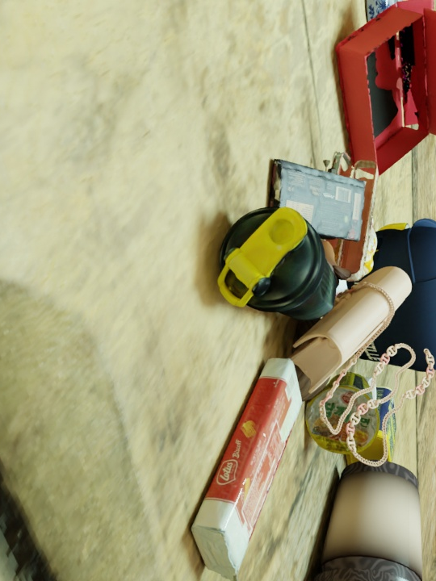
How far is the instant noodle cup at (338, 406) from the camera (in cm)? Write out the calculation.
Edge pixels: (347, 372), (347, 454)
Physical size across the line of sight: about 11.5 cm
Size in the image = 454 - 372 = 82 px
Focal length: about 740 px
Distance from the camera = focal length * physical size / size in the image = 740 * 11.5 / 82 = 103.8 cm
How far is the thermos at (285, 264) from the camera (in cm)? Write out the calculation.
Edge pixels: (217, 278), (338, 279)
Physical size across the line of sight: about 12.0 cm
Size in the image = sqrt((338 - 217)^2 + (279 - 278)^2) = 121 px
Distance from the camera = focal length * physical size / size in the image = 740 * 12.0 / 121 = 73.4 cm
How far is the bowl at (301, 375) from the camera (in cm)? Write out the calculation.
Edge pixels: (307, 320), (303, 400)
Physical size across the line of sight: about 10.4 cm
Size in the image = sqrt((307 - 303)^2 + (400 - 320)^2) = 80 px
Distance from the camera = focal length * physical size / size in the image = 740 * 10.4 / 80 = 96.2 cm
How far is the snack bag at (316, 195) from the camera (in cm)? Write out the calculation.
Edge pixels: (269, 190), (362, 214)
Physical size across the line of sight: about 10.8 cm
Size in the image = sqrt((362 - 269)^2 + (214 - 190)^2) = 96 px
Distance from the camera = focal length * physical size / size in the image = 740 * 10.8 / 96 = 83.3 cm
